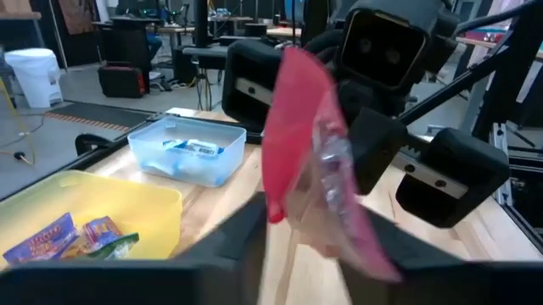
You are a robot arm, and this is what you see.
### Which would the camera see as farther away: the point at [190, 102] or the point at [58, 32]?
The farther one is the point at [58, 32].

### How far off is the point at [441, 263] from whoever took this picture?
Depth: 0.05 m.

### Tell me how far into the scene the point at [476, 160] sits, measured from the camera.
0.15 m from the camera.

